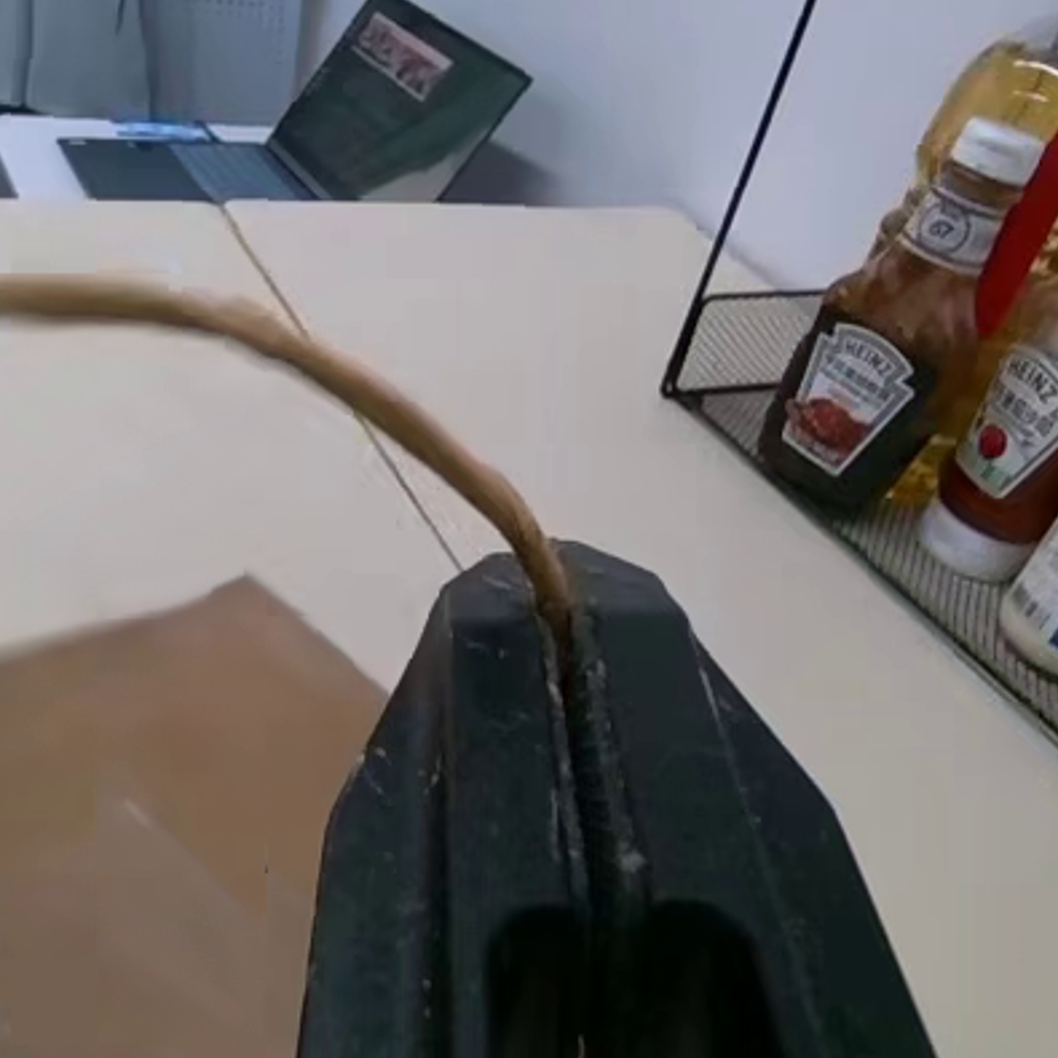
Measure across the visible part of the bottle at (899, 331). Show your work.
True size ≈ 18.6 cm
Endpoints: (810, 496), (1009, 129)
Size in the image = √((1009 − 810)² + (496 − 129)²) = 417 px
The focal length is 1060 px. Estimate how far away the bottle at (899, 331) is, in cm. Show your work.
Depth = focal length × true size / size in the image = 1060 × 18.6 / 417 = 47.3 cm
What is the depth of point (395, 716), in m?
0.07
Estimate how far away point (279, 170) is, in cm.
117.3
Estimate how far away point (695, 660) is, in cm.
7.3
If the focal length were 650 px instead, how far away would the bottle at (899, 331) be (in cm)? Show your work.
Depth = focal length × true size / size in the image = 650 × 18.6 / 417 = 29.0 cm
